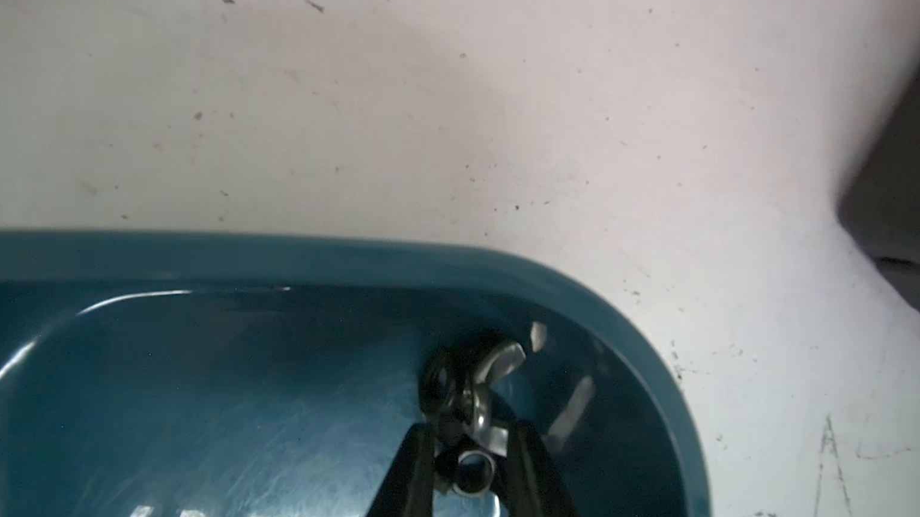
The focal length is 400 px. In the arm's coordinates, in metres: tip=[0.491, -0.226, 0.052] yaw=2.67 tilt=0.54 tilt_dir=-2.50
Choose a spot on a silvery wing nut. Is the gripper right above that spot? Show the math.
Silvery wing nut: at (473, 473)
Spot straight below the gripper: (455, 413)
Gap right in the picture ≈ 0.006 m
Gap up in the picture ≈ -0.019 m
Picture right, in the arm's axes = (cos(yaw), sin(yaw)) = (cos(2.67), sin(2.67)) = (-0.891, 0.454)
Picture up, in the arm's axes = (-sin(yaw), cos(yaw)) = (-0.454, -0.891)
Move = gap right × picture right + gap up × picture up = 0.006 × (-0.891, 0.454) + (-0.019) × (-0.454, -0.891) = (0.003, 0.020) m
Target = tip + move = (0.491, -0.226) + (0.003, 0.020) = (0.494, -0.206) m
Distance to move = √(0.003² + 0.020²) = 0.02022 m
Lined up (within 0.02 m)? 0.02022 ≥ 0.02, so no
